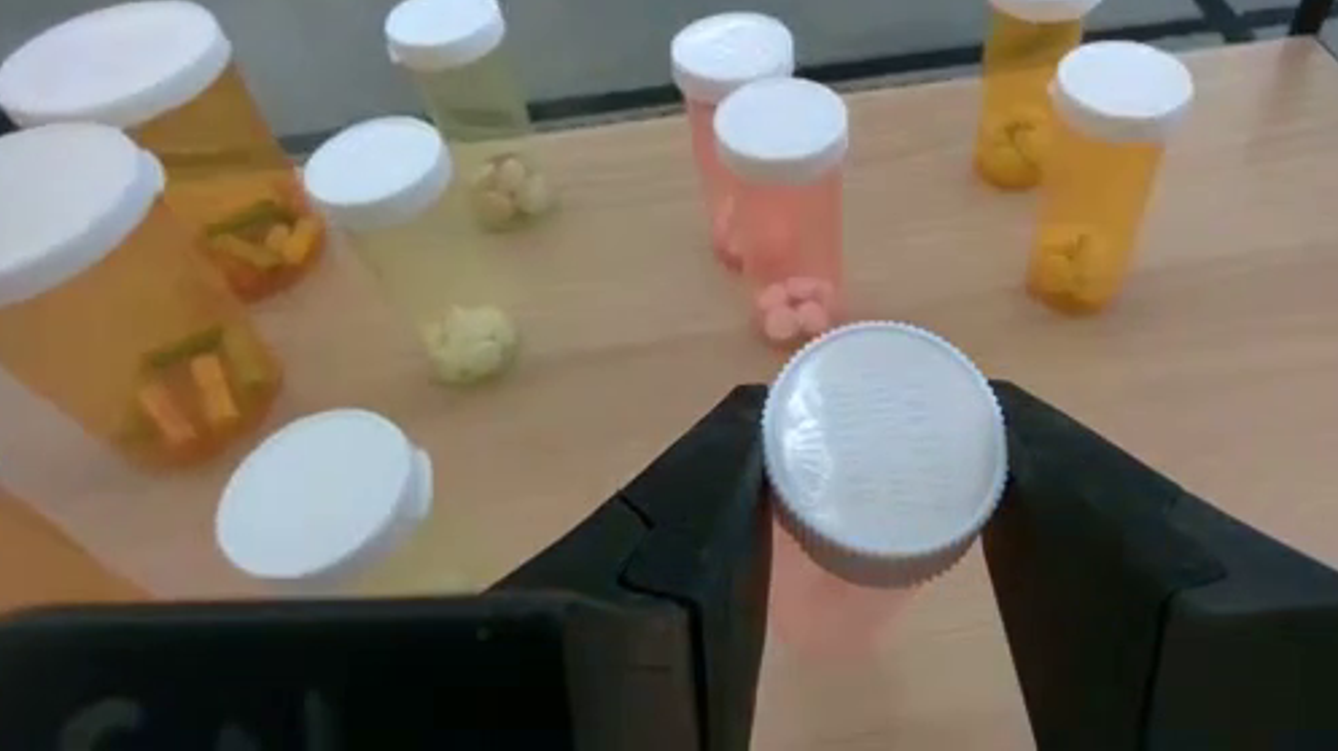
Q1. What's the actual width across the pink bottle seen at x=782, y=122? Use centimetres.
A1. 2.2 centimetres.

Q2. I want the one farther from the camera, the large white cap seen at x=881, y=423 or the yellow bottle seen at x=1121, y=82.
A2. The yellow bottle.

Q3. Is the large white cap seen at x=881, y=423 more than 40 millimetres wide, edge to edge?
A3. No.

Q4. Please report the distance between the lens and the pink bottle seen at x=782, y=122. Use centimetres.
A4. 17.1 centimetres.

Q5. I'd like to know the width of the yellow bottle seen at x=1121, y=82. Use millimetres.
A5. 23 millimetres.

